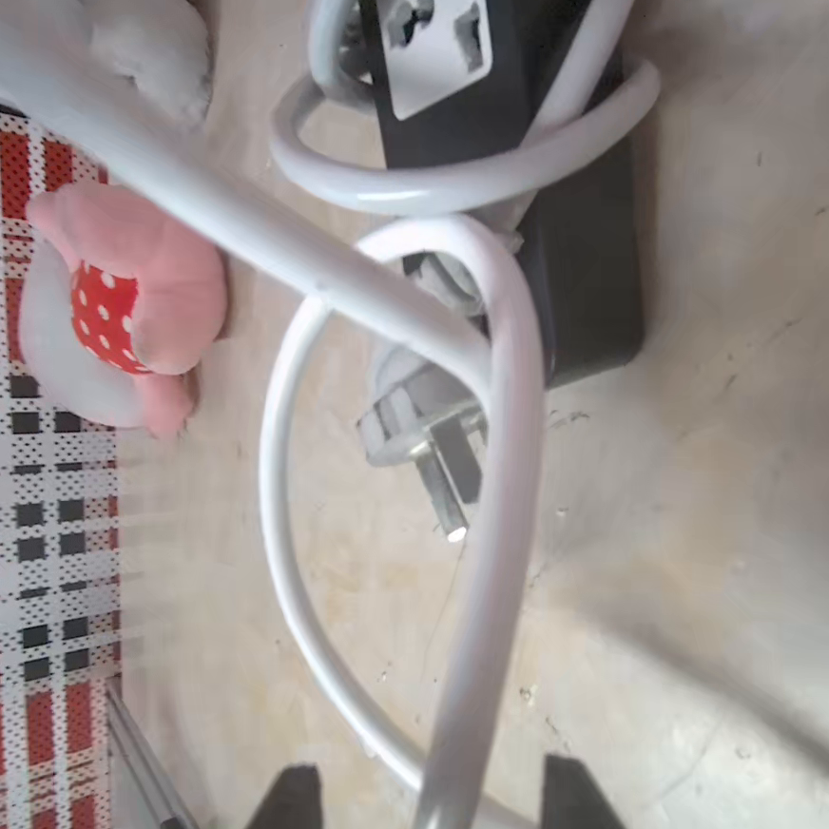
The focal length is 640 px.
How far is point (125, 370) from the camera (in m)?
0.368
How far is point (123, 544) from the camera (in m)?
0.572
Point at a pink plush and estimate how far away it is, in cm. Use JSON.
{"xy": [110, 235], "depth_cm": 31.0}
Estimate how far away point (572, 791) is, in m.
0.085
